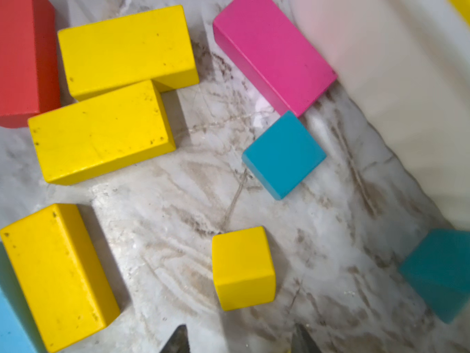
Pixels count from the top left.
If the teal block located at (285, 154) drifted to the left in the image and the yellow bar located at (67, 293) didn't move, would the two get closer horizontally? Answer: yes
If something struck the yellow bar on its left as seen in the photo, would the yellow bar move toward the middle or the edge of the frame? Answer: the middle
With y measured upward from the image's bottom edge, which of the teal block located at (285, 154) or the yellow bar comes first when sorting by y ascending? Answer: the yellow bar
